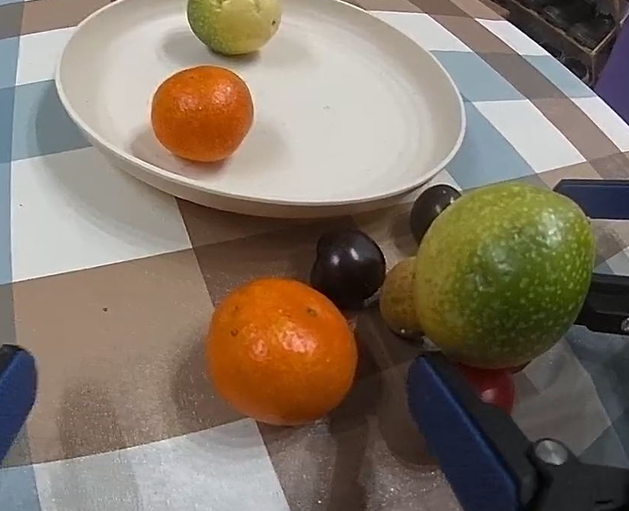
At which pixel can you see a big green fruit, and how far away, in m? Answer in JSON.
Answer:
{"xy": [506, 274], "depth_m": 0.121}

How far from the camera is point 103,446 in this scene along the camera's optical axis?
13.0 centimetres

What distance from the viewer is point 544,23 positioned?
147.0cm

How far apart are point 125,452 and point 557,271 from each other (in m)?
0.141

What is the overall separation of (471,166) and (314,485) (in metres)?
0.181

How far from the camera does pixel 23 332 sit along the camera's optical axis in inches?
5.70

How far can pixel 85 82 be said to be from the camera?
0.218m

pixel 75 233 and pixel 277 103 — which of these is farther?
pixel 277 103

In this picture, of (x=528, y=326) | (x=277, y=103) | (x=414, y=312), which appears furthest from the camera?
(x=277, y=103)

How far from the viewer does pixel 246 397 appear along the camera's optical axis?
129mm

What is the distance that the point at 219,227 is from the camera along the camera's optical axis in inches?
7.77

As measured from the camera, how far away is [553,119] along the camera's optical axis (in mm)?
314

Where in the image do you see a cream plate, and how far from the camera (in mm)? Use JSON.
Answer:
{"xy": [392, 168], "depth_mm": 222}

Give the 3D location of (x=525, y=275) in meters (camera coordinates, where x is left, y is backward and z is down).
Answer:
(-0.059, -0.119, 0.006)

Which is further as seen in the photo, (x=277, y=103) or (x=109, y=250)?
(x=277, y=103)

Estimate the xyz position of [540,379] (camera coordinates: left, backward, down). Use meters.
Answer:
(-0.095, -0.172, 0.052)

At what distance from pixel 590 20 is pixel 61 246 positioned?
193.2 centimetres

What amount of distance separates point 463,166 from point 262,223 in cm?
11.7

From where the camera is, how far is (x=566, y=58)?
1517mm

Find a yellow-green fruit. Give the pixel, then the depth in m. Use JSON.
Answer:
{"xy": [233, 4], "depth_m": 0.222}
